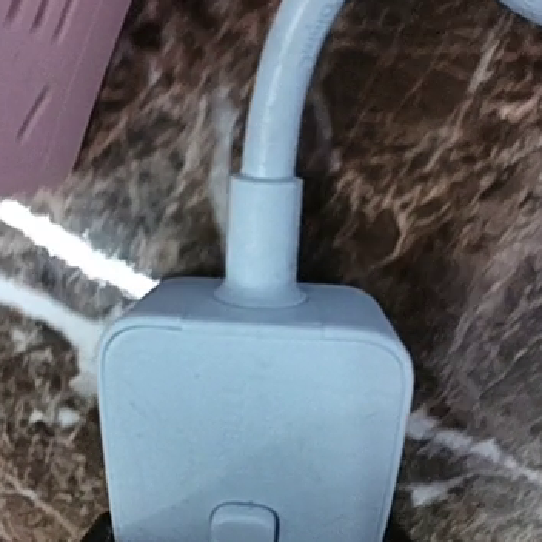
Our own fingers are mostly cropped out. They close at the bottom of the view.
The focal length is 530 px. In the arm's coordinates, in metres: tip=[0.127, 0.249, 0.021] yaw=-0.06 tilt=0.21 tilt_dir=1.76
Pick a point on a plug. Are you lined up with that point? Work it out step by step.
Plug: pixel (251, 421)
Where the gripper would land: (245, 537)
Offset right in the picture ≈ 0.002 m
Offset up in the picture ≈ 0.036 m
Picture right, in the arm's axes = (cos(yaw), sin(yaw)) = (cos(-0.06), sin(-0.06)) = (0.998, -0.060)
Picture up, in the arm's axes = (-sin(yaw), cos(yaw)) = (0.060, 0.998)
Move = offset right * picture right + offset up * picture up = 0.002 * (0.998, -0.060) + 0.036 * (0.060, 0.998) = (0.004, 0.036) m
Target = tip + move = (0.127, 0.249) + (0.004, 0.036) = (0.131, 0.285) m
Length of the move = sqrt(0.004^2 + 0.036^2) = 0.036 m
Lined up (within 0.02 m)? 0.036 >= 0.02, so no
